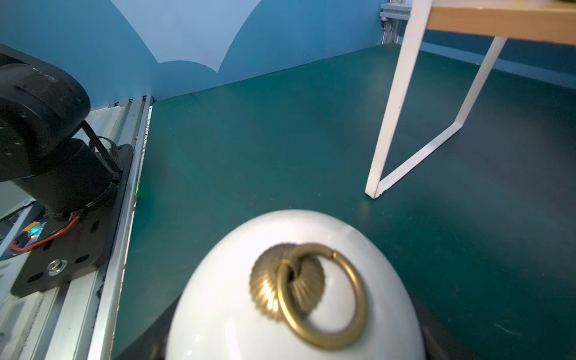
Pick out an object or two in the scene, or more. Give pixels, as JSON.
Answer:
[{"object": "brass ring", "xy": [321, 296]}]

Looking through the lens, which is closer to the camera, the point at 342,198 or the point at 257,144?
the point at 342,198

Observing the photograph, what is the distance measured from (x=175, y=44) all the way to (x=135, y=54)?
0.09m

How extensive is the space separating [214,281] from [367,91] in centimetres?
45.7

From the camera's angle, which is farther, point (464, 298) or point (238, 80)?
point (238, 80)

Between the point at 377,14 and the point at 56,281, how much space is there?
844 mm

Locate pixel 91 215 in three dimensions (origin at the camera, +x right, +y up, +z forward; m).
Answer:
(-0.218, -0.048, 0.225)

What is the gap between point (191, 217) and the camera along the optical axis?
230 millimetres

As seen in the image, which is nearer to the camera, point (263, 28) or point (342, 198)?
point (342, 198)

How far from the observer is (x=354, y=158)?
11.18 inches

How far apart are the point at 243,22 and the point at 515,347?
2.049 feet

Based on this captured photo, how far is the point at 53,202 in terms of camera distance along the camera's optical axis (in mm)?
208

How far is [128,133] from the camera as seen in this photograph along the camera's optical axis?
0.37 metres

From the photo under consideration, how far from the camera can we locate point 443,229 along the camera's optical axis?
0.20 m

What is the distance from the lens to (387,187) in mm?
239

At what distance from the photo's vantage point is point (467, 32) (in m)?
0.12

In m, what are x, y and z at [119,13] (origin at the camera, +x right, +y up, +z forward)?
(-0.333, 0.289, 0.399)

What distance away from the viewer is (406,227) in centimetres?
20.4
